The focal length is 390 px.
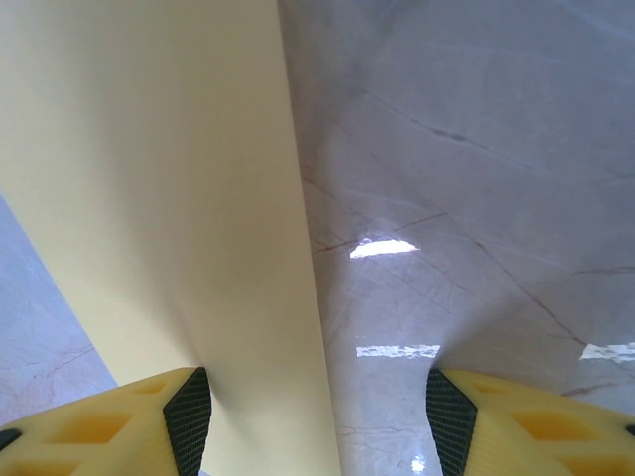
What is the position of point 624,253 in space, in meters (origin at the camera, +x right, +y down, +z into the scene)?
(0.049, 0.002, 0.061)

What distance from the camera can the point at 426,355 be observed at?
3.43 inches

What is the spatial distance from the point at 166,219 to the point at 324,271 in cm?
3.7

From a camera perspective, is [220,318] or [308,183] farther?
[220,318]

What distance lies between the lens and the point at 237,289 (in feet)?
0.299

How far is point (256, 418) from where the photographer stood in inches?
4.68

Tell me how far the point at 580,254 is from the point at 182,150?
0.239 feet

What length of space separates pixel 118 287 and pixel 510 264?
9.7cm

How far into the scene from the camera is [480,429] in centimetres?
6.6

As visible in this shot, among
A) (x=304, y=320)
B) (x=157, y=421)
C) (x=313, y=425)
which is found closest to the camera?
(x=157, y=421)

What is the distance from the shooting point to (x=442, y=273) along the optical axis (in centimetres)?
7.4

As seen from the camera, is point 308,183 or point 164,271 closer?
point 308,183

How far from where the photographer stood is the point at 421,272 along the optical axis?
75 millimetres

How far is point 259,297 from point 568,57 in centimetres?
7.2

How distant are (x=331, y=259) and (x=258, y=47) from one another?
4.1 cm

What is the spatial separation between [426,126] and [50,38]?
6.9cm

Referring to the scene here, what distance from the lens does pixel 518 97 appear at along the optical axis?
0.054m

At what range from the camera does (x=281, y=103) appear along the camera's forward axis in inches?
2.53

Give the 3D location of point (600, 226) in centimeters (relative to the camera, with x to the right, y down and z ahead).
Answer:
(4.5, -0.2, 6.0)

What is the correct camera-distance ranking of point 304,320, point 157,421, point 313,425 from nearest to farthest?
point 157,421
point 304,320
point 313,425

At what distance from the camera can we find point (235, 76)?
0.209ft

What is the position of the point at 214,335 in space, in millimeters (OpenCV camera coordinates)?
(-26, 26, 104)

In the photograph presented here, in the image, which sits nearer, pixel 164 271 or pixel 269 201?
pixel 269 201
